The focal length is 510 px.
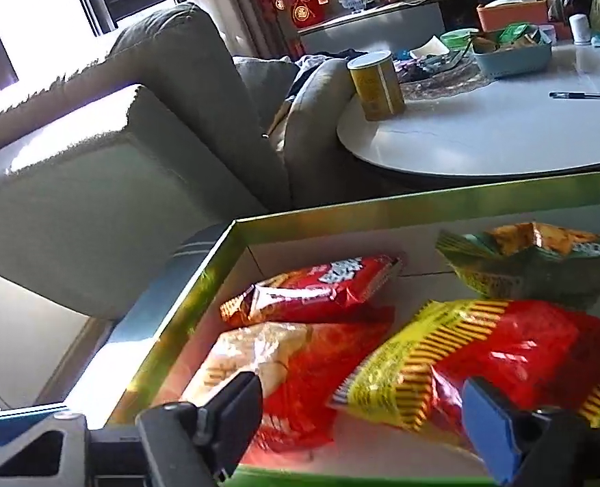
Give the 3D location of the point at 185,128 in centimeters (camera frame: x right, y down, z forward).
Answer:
(-13.5, -13.4, 57.4)

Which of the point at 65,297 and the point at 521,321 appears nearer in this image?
the point at 521,321

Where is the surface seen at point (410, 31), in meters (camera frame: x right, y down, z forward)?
(0.464, -0.932, 2.053)

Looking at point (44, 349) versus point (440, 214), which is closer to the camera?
point (440, 214)

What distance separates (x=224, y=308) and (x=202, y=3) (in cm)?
207.0

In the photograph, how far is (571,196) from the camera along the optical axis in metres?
0.275

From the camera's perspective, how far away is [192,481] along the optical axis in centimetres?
6.9

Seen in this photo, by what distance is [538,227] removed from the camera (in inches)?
8.25

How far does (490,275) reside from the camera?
210 millimetres

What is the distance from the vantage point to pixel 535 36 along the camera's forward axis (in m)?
0.889

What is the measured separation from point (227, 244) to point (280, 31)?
2.159 m

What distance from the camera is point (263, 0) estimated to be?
2196 millimetres

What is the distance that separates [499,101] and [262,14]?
1.712 m

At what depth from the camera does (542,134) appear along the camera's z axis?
0.650 metres

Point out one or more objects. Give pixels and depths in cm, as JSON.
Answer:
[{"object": "round table", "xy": [528, 135], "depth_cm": 66.2}]

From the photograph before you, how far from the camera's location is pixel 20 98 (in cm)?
59.6

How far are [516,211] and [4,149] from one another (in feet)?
2.061

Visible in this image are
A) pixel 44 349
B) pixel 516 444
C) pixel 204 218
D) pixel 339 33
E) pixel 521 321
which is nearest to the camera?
pixel 516 444
